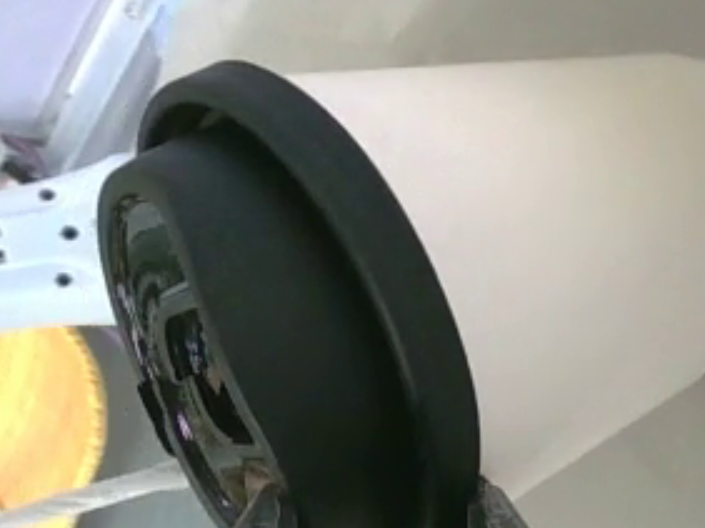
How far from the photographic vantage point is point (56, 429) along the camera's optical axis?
0.75 metres

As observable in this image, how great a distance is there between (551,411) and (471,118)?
46 millimetres

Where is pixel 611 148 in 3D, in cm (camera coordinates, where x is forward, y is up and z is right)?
(16.3, 1.9, 4.3)

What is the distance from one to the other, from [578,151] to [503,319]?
36 mm

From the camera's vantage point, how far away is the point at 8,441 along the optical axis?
0.80m

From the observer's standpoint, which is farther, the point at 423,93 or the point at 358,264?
the point at 423,93

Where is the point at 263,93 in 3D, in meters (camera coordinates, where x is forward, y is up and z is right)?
(0.137, 0.023, -0.012)

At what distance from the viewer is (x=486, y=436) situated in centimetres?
13.6

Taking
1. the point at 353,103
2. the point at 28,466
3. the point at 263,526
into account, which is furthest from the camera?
the point at 28,466

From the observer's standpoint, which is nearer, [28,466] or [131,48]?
[131,48]

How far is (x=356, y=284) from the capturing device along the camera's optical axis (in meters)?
0.13

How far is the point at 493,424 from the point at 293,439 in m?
0.03

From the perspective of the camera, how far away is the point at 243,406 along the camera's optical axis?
0.13m

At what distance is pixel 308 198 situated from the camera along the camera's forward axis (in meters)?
0.13

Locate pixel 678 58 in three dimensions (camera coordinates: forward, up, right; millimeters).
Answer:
(203, 42, 67)

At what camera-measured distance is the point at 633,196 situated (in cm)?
16.1

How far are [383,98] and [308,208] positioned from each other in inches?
0.92

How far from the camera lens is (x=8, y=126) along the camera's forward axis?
76.7 centimetres

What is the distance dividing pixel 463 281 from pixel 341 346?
0.02m

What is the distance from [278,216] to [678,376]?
87 millimetres

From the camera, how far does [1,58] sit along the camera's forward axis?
2.369 ft

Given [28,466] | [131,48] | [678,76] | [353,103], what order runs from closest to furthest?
[353,103] → [678,76] → [131,48] → [28,466]
